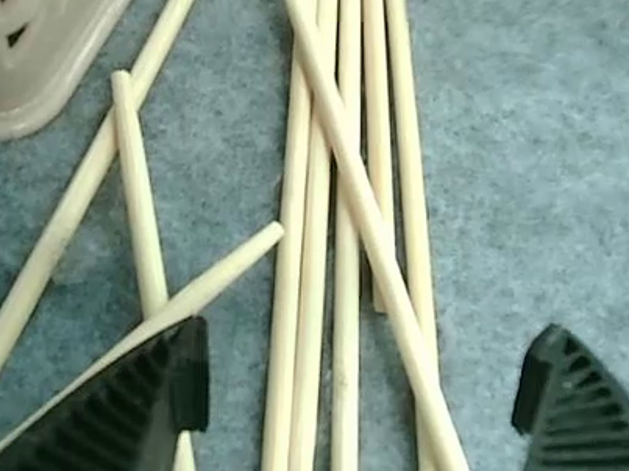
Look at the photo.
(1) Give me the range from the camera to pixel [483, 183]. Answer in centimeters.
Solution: 19.9 centimeters.
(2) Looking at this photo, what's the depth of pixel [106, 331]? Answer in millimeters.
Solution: 162 millimeters.
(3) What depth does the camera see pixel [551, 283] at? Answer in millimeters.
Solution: 194 millimeters.
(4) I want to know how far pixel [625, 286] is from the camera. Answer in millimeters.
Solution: 200 millimeters.
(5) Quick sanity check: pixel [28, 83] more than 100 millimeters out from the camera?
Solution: Yes.
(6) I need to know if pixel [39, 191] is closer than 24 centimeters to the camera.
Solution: Yes.
